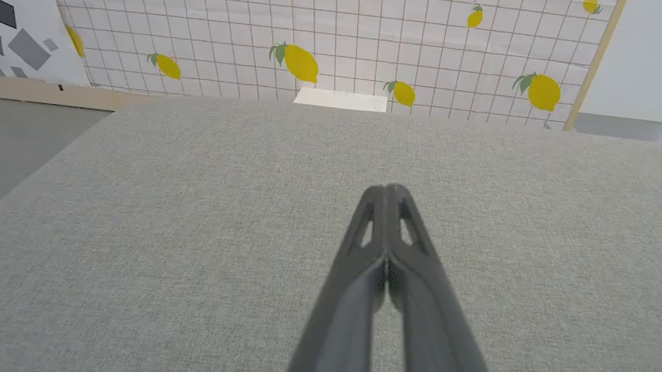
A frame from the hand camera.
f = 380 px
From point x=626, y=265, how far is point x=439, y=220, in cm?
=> The distance is about 14 centimeters.
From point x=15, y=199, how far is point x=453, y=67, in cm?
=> The distance is about 82 centimeters.
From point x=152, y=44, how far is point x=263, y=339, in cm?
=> The distance is about 96 centimeters.
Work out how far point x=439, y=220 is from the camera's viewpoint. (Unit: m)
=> Roughly 0.29 meters from the viewpoint.
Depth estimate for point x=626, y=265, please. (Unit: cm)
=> Looks like 25 centimeters.
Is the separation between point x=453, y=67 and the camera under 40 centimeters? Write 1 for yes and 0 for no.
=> 0
